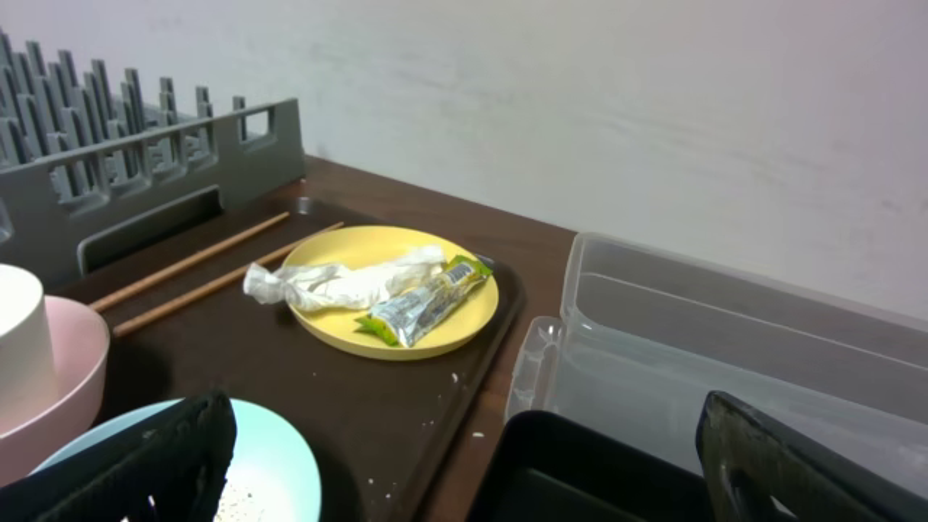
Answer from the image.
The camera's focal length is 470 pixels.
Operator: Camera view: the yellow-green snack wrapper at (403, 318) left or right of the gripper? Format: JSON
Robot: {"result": "left"}
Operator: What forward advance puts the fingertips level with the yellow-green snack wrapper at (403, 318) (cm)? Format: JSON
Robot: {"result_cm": 24.0}
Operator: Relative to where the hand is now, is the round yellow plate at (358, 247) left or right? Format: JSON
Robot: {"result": "left"}
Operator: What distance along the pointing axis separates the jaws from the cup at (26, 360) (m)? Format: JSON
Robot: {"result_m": 0.099}
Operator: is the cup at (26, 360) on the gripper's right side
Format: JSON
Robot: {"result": false}
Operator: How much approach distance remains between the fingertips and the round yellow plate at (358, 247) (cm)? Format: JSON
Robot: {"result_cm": 35.3}
